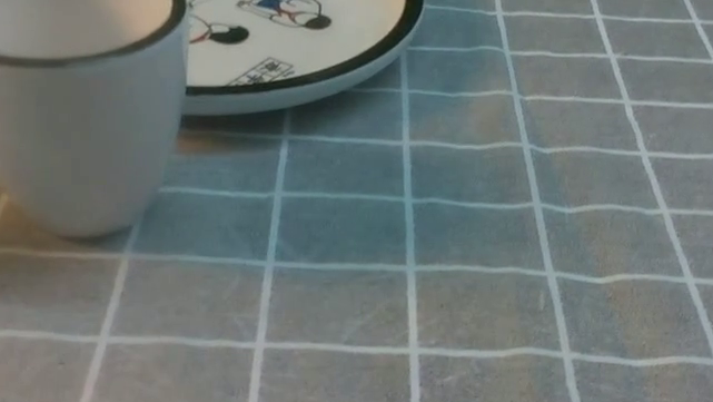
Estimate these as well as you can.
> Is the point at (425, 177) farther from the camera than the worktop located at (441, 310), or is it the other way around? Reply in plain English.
Measured from the camera, the farther of the point at (425, 177) and the worktop located at (441, 310) is the point at (425, 177).
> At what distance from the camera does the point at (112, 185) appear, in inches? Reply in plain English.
The camera sees the point at (112, 185) at a depth of 12.7 inches.
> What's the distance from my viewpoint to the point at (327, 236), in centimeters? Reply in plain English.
The estimated depth of the point at (327, 236) from the camera is 34.0 centimeters.
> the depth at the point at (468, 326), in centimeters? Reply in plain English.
From the lens, the point at (468, 326) is about 30.7 centimeters away.
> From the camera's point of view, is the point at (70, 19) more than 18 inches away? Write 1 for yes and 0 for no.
0
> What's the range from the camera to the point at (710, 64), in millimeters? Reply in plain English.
The estimated depth of the point at (710, 64) from the camera is 440 millimeters.
